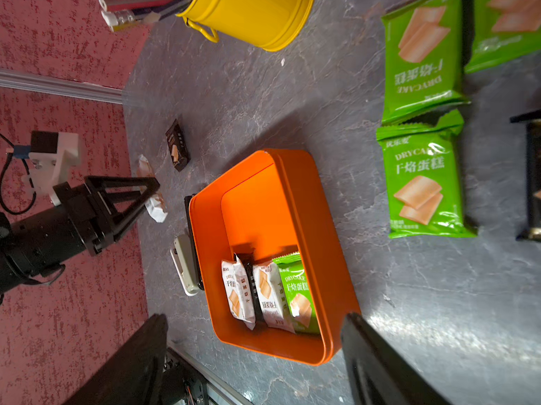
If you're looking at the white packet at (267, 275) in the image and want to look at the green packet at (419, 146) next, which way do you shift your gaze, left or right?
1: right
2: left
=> 1
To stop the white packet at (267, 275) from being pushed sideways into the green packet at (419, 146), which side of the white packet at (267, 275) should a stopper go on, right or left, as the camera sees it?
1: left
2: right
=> 2
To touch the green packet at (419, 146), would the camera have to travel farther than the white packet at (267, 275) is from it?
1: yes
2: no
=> 2
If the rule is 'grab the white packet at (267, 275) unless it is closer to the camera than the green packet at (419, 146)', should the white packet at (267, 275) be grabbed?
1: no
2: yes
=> 2
